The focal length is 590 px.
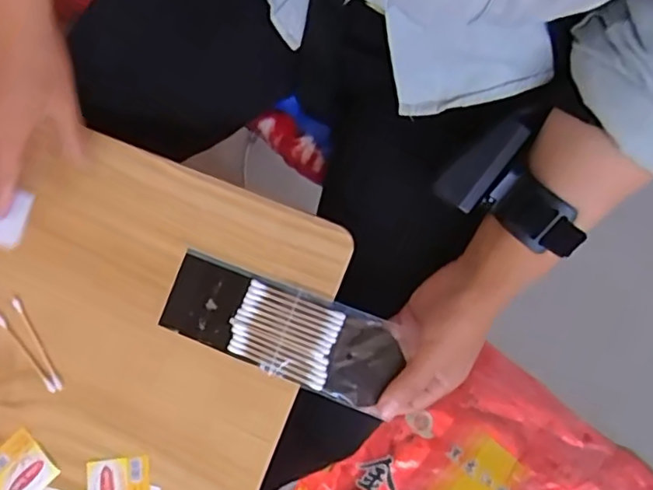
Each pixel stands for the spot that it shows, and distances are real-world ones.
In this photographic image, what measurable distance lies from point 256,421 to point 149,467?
0.08 m

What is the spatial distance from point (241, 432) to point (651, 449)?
910 mm

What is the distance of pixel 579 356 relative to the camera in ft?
4.20

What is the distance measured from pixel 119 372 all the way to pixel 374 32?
0.952ft

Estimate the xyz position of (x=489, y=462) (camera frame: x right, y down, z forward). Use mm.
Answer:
(242, 324, 898)

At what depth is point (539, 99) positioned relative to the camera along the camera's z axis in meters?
0.41

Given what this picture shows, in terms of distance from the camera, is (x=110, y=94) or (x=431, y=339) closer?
(x=431, y=339)

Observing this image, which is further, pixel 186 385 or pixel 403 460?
pixel 403 460

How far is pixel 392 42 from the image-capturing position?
1.266ft

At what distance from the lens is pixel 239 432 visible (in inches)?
15.91

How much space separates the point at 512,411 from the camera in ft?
3.06

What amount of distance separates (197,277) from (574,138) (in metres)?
0.27

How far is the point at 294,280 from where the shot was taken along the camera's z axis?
1.392 ft

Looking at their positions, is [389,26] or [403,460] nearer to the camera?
[389,26]

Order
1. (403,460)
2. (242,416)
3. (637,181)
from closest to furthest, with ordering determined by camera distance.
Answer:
(637,181), (242,416), (403,460)

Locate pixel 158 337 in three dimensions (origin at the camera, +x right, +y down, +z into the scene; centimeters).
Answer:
(-12.2, 6.7, 42.1)

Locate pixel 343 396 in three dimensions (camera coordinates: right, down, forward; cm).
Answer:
(1.2, 10.6, 41.6)

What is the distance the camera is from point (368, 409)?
0.41 m

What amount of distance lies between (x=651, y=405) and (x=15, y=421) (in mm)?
1068

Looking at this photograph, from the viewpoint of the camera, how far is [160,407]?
408 mm

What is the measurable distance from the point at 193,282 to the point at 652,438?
0.95 meters

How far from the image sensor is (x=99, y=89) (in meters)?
0.52

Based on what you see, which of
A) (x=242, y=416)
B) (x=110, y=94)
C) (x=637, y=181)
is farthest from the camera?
(x=110, y=94)
